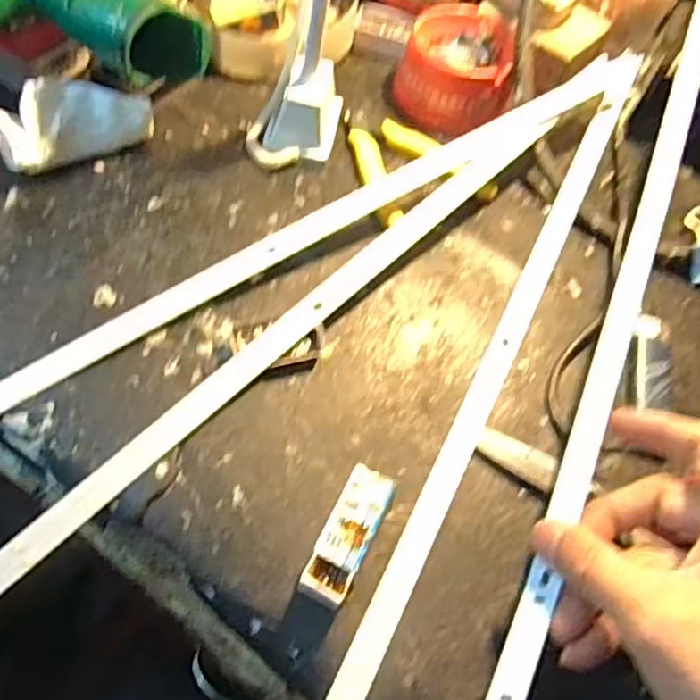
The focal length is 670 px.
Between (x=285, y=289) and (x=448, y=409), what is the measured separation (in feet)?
0.376

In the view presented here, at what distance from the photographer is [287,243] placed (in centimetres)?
38.7

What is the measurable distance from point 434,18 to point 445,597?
38.3 centimetres

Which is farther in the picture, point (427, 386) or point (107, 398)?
point (427, 386)

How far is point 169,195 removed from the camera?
41.4 centimetres

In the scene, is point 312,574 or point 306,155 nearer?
point 312,574

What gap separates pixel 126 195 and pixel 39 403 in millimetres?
142

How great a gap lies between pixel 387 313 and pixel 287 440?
0.098 m

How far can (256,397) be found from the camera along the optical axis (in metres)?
0.355

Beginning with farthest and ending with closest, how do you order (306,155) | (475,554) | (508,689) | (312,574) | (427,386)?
(306,155) → (427,386) → (475,554) → (312,574) → (508,689)

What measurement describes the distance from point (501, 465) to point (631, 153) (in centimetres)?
27.3

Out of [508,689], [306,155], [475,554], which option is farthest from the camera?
[306,155]

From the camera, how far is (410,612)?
0.313 meters

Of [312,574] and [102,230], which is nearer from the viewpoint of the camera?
[312,574]

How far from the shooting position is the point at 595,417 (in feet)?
1.081

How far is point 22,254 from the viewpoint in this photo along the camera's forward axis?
0.380m

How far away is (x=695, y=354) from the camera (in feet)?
1.348

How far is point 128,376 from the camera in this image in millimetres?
349

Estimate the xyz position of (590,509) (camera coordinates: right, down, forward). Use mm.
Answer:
(106, 71, 309)

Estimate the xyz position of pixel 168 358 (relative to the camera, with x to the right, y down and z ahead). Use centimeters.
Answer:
(-9.8, 0.4, 35.7)

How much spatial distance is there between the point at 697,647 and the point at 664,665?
12mm

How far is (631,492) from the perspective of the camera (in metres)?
0.307

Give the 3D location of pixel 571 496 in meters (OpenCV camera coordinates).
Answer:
(0.100, 0.066, 0.313)
